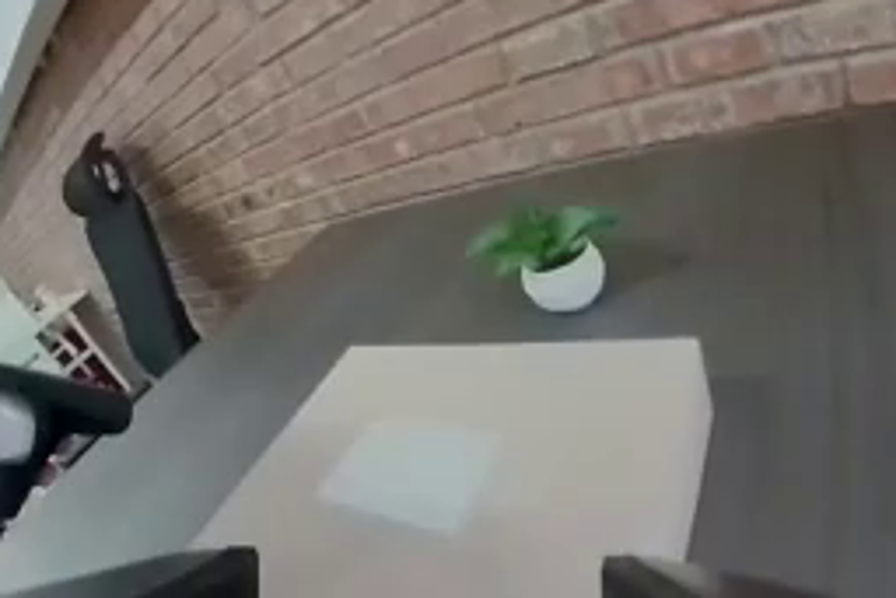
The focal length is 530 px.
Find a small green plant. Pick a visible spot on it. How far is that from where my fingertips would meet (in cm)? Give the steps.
Where the fingertips would meet: at (396, 555), depth ≈ 10.7 cm
Small green plant: at (537, 239), depth ≈ 37.3 cm
Forward = object depth - fingertip depth = 37.3 - 10.7 = 26.6 cm
Right of the fingertips ≈ 8.4 cm
Down from the fingertips ≈ -10.1 cm
Distance = √(forward² + right² + down²) = √(26.6² + 8.4² + (-10.1)²) = 29.7 cm
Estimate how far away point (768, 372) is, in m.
0.271
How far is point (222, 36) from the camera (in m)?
0.821
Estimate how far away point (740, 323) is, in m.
0.310
